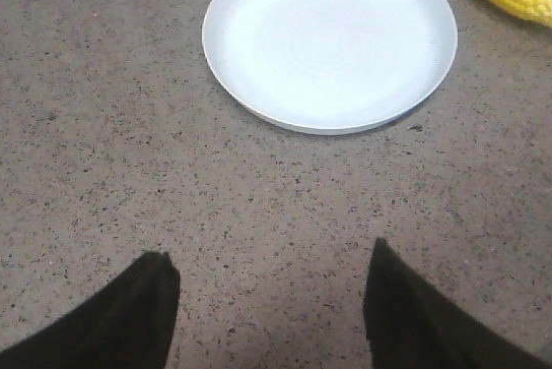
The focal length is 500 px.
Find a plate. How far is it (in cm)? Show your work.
Location: (328, 44)
Edges: (203, 43), (456, 43)
Apparent size = 456 - 203 = 253 px
Real size ≈ 18.0 cm
Distance = focal length · real size / apparent size = 500 · 18.0 / 253 = 35.6 cm
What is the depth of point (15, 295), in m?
0.292
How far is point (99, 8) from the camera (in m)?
0.414
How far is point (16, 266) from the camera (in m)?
0.301
